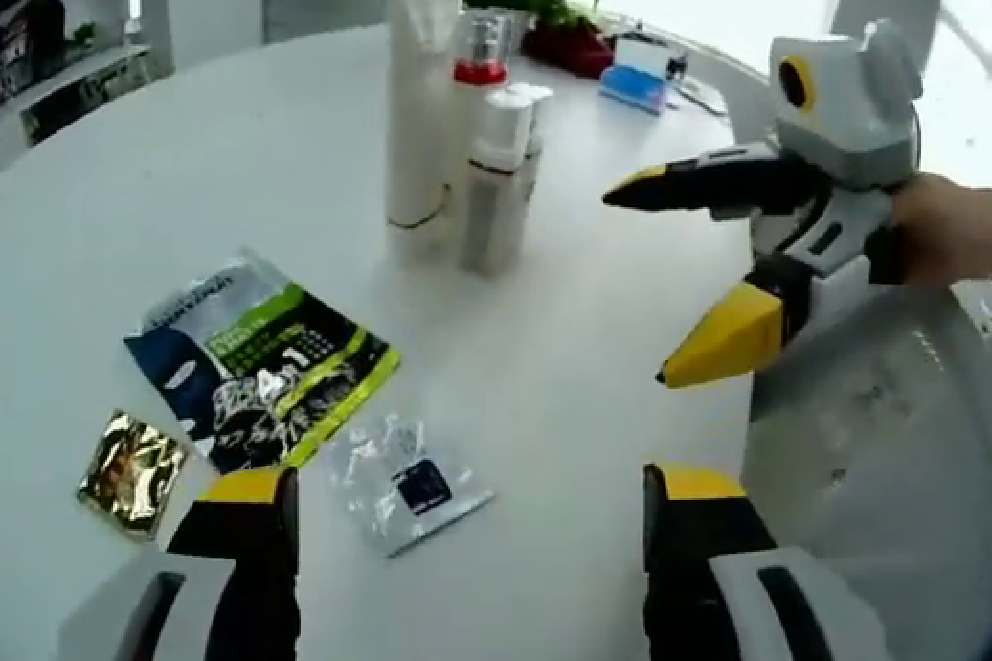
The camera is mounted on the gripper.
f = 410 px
Prompt: To move the small white bottle at (493, 207) onto the spot of the dark printed packet at (259, 370) by the shortest path, which way does it go in the image, left or right?
[1] right [2] left
Response: [2] left

Prompt: If the camera were centred on the dark printed packet at (259, 370) and should pan to centre the small white bottle at (493, 207), which pan direction would be an error, right or left?
[1] right [2] left
Response: [2] left

